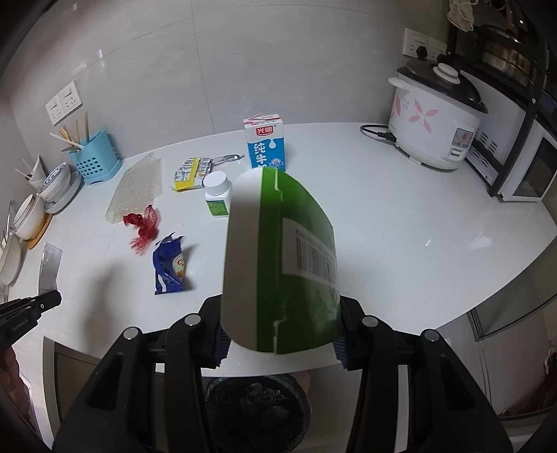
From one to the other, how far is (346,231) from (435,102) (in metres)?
0.33

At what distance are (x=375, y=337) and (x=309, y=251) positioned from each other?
4.1 cm

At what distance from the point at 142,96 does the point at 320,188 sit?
0.50 metres

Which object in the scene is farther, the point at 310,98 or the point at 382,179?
the point at 310,98

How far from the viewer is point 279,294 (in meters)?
0.06

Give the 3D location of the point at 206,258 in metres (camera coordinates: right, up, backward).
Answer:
(-0.112, -0.045, -0.297)

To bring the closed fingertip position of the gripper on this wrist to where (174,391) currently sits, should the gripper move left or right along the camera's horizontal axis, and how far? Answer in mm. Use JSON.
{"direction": "left", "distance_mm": 32}

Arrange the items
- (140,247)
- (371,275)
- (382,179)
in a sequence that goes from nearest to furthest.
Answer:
(371,275) → (140,247) → (382,179)

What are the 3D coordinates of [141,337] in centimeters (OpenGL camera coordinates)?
(-5.5, -4.2, -6.2)

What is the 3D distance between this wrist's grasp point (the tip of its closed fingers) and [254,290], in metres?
0.07

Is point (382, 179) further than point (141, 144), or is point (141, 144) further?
point (141, 144)

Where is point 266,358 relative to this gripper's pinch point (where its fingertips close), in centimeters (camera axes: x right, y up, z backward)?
(-2.2, -11.3, -8.4)

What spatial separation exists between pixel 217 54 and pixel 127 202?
39.1cm

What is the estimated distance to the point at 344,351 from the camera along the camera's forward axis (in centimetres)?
7.1

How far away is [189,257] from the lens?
0.30 metres

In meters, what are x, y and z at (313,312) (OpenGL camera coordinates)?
(0.010, -0.028, -0.067)

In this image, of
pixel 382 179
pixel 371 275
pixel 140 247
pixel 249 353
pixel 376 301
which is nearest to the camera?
pixel 249 353

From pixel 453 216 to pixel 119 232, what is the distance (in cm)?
66.3

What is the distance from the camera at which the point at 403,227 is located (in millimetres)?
318

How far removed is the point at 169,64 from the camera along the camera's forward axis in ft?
1.12

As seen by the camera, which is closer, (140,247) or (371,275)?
(371,275)

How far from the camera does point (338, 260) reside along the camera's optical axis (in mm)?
288

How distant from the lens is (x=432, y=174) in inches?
16.07

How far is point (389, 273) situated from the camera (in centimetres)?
27.1

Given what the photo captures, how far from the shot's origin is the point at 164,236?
0.32 m

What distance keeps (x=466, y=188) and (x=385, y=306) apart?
1.310 feet

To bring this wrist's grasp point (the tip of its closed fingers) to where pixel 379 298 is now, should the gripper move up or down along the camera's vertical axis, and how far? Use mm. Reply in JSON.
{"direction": "down", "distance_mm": 56}
